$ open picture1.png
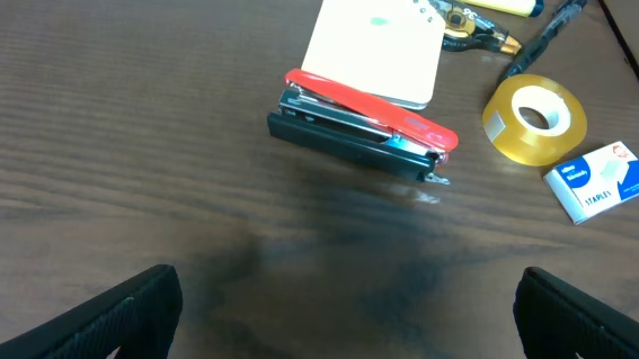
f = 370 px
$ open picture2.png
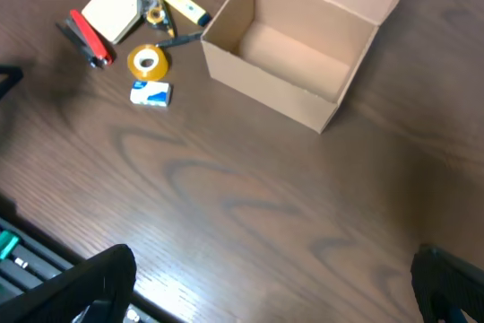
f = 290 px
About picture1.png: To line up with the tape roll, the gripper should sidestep right.
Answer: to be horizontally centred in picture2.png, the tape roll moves right.
